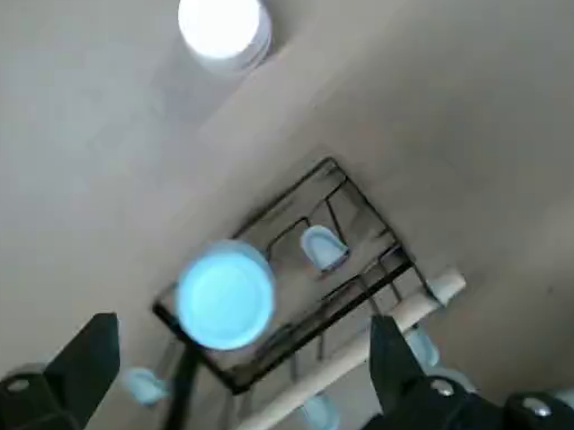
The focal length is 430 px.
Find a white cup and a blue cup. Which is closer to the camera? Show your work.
White cup: pixel (224, 17), depth ≈ 29.4 cm
Blue cup: pixel (228, 296), depth ≈ 24.7 cm
Compare the depths: 24.7 < 29.4
Closer to the camera: blue cup
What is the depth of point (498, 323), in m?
0.435
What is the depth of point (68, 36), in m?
0.375
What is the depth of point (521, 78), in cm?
38.5
